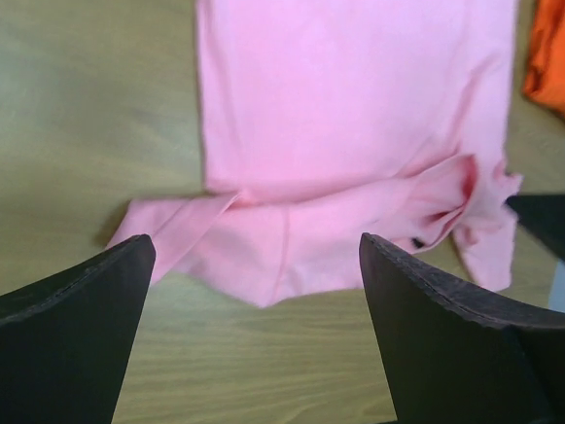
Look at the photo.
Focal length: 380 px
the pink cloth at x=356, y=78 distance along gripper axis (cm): 22.9
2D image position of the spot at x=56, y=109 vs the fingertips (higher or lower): higher
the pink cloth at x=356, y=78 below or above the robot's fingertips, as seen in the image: above
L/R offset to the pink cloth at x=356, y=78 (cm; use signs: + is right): 8.6
